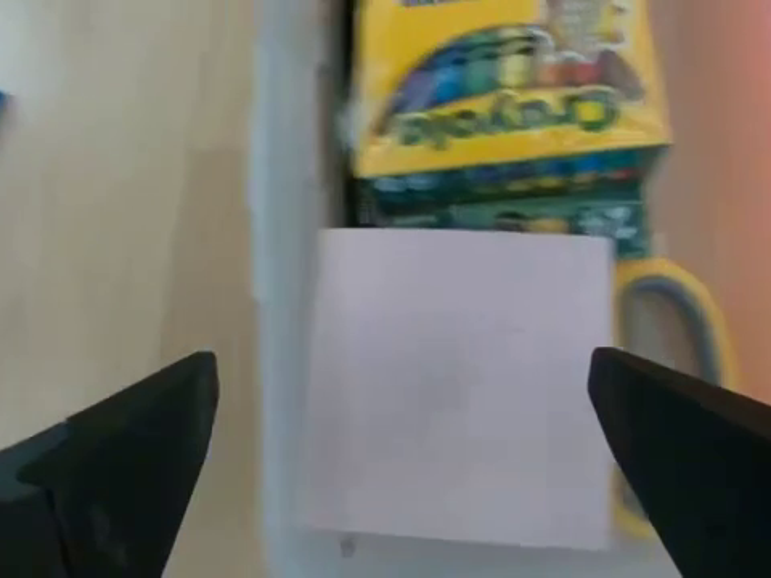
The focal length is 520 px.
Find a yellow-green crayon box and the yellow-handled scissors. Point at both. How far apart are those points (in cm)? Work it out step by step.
Yellow-green crayon box: at (503, 81), depth ≈ 12.2 cm
Yellow-handled scissors: at (657, 278), depth ≈ 13.7 cm
Offset in the image plane ≈ 6.4 cm
Depth offset = 13.7 - 12.2 = 1.5 cm
Distance = √(offset in the image plane² + depth offset²) = √(6.4² + 1.5²) = 6.6 cm
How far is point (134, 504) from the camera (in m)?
0.073
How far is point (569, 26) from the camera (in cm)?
12.1
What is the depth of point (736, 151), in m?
0.141
